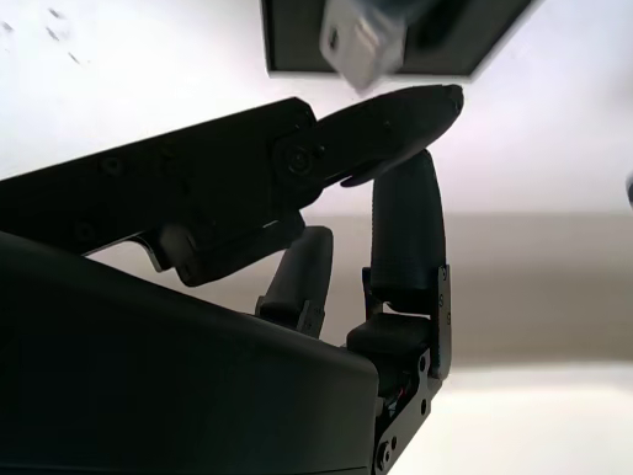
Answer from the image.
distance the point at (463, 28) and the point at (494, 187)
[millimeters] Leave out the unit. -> 438
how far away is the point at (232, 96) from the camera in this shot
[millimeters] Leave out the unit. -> 320
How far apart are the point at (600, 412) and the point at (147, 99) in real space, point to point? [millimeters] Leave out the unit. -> 921
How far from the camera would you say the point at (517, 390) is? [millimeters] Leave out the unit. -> 836
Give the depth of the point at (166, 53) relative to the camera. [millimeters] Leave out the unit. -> 265
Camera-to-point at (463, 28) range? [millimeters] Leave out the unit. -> 171
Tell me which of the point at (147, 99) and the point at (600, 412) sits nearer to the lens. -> point at (147, 99)
